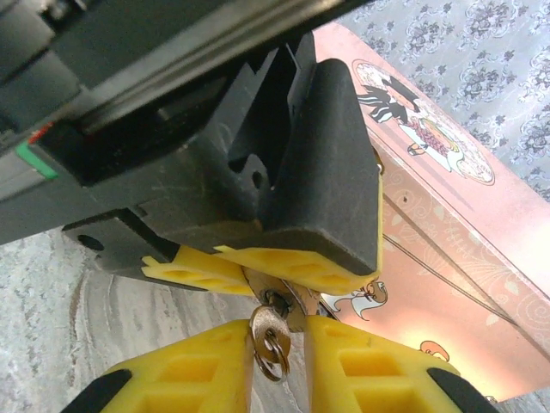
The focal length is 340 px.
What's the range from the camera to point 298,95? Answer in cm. Approx. 7.2cm
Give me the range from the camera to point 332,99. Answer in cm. Approx. 7.5cm
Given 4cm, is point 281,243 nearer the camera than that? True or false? False
